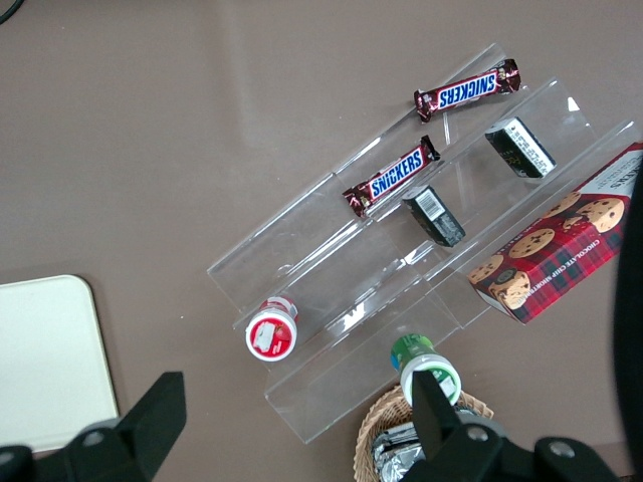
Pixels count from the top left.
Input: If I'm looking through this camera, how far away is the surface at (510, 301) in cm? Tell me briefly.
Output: Depth: 35.6 cm.
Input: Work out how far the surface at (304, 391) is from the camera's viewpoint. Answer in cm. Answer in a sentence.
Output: I'd estimate 49.9 cm.
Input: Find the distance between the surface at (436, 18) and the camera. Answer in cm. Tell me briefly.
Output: Close to 55.0 cm.
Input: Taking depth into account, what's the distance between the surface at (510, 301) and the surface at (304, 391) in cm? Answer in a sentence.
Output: They're about 27.4 cm apart.
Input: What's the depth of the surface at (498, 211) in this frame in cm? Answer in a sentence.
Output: I'd say 56.4 cm.
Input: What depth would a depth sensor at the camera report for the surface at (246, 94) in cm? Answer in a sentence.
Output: It's roughly 55.5 cm from the lens.
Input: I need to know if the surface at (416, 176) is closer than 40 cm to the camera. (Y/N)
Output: N
